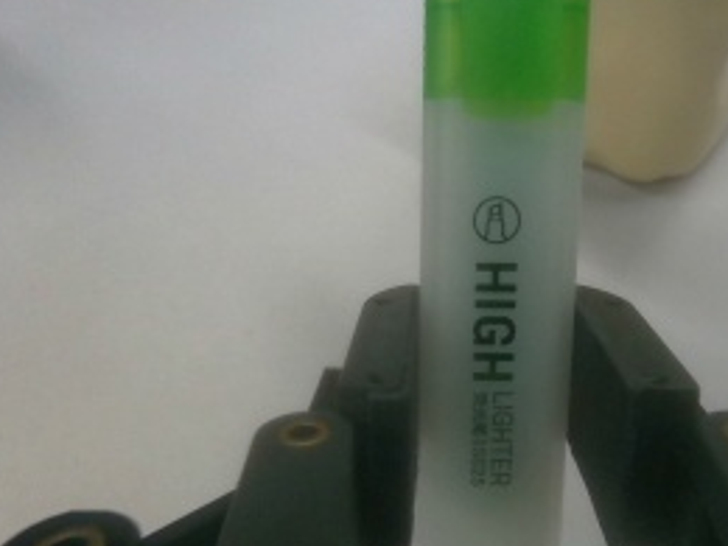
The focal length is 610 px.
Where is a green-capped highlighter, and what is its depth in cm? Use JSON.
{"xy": [508, 4], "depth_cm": 7.8}
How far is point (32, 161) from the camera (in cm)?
26.6
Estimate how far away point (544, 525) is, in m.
0.09
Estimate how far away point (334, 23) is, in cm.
29.8
